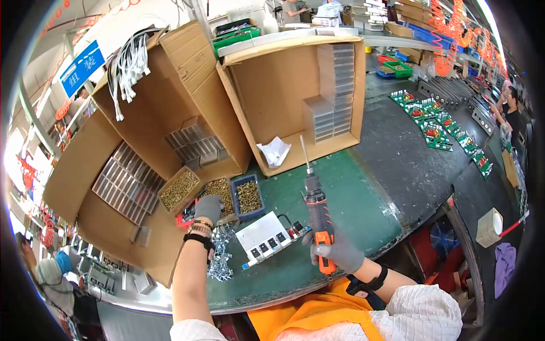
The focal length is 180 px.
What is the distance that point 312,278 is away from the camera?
404 mm

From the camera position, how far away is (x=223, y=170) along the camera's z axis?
2.249 feet

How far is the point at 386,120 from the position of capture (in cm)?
72.7

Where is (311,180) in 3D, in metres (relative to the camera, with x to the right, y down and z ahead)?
(0.076, 0.032, 0.335)

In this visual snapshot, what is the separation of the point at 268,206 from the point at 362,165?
1.239 feet

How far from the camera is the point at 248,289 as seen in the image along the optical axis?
41.1cm

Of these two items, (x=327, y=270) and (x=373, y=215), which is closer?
(x=327, y=270)

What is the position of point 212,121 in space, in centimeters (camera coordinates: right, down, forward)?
(-17.4, -12.3, 47.0)

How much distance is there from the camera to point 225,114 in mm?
506

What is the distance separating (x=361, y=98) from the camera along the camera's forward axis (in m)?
0.535

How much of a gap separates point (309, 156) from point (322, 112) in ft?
0.573

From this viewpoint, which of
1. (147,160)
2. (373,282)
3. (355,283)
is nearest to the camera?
(373,282)

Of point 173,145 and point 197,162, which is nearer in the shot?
point 173,145

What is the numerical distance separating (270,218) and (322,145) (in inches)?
15.74

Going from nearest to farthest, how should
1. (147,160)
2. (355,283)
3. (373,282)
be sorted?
(373,282) → (355,283) → (147,160)

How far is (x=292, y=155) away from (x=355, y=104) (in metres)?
0.325

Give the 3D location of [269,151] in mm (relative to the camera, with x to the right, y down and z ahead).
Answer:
(-14, -54, 712)

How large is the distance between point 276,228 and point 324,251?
132mm

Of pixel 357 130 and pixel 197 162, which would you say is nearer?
pixel 357 130

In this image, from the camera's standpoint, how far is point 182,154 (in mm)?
707

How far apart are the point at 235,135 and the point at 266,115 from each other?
16.8 cm

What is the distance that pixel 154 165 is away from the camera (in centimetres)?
59.6

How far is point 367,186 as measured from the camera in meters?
0.539
